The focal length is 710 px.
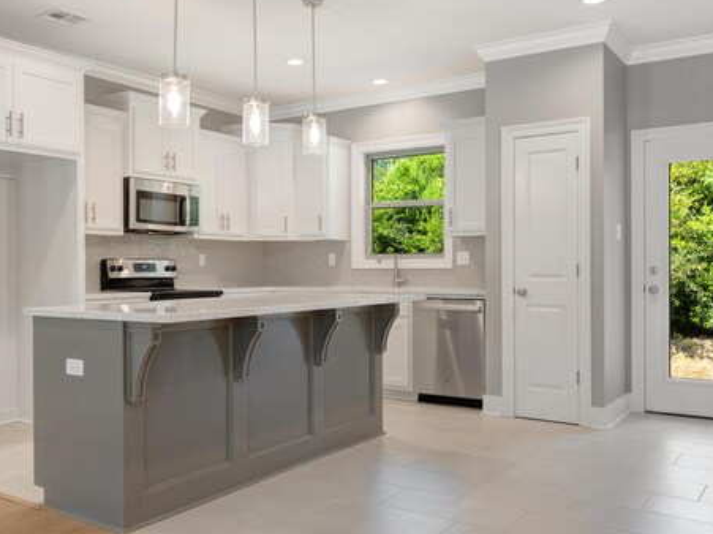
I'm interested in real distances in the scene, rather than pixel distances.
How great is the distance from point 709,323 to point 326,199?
329 cm

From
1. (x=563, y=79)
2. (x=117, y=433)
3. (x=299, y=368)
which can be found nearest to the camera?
(x=117, y=433)

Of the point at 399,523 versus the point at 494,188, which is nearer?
the point at 399,523

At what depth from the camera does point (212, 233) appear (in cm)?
632

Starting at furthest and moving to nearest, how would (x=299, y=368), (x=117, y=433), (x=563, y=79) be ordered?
(x=563, y=79), (x=299, y=368), (x=117, y=433)

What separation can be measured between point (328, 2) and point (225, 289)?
309 centimetres

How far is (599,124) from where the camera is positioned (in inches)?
195

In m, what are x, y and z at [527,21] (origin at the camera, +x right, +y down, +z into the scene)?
(1.13, -1.63, 4.82)

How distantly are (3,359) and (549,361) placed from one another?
3.96 m

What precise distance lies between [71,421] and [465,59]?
403cm

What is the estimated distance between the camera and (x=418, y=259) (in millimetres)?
6461

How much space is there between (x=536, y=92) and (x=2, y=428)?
14.7ft

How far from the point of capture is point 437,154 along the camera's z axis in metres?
6.50

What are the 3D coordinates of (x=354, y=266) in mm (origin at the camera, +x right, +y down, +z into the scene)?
(-19, -6, 6802)

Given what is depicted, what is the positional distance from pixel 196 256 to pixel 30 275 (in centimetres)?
177

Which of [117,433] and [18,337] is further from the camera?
[18,337]

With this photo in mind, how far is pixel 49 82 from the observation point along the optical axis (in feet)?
14.9

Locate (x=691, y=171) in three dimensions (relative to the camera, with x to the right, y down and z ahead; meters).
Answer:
(2.47, -0.70, 5.39)

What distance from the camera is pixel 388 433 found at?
4.77m

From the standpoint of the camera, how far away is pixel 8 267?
5.11m

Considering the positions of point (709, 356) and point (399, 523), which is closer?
point (399, 523)

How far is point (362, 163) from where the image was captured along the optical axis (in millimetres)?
6797

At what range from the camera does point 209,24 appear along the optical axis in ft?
15.5
